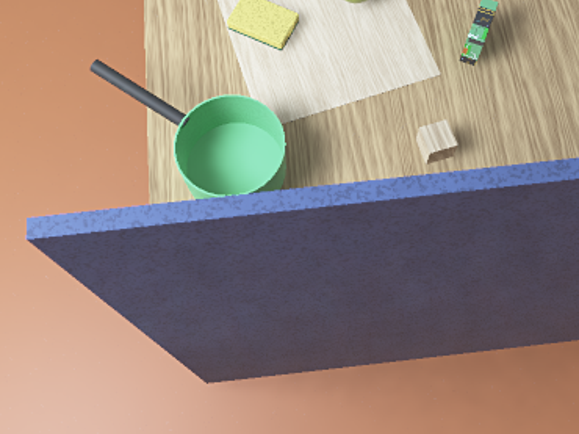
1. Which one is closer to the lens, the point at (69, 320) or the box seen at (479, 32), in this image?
the box seen at (479, 32)
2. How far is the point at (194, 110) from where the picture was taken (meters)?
1.15 m
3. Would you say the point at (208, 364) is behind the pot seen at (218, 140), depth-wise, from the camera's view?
yes
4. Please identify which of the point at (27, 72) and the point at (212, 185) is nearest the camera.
the point at (212, 185)
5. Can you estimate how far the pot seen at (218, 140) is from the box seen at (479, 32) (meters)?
0.46 m
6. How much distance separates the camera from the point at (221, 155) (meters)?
1.22 m
